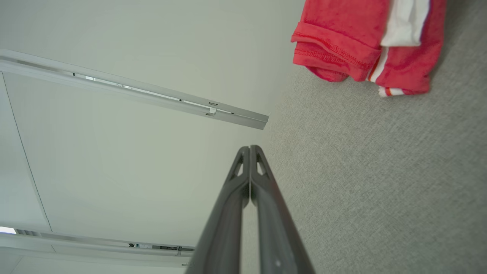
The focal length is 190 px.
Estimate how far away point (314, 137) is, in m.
0.245
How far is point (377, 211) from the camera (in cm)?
14.9
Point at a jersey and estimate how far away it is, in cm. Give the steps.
Position in the image: (342, 37)
Edges: (295, 48), (441, 48)
Size in the image = 441 - 295 = 146 px
True size ~ 14.3 cm
Distance from the camera = focal length * true size / size in the image = 190 * 14.3 / 146 = 18.6 cm
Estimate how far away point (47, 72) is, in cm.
64.2
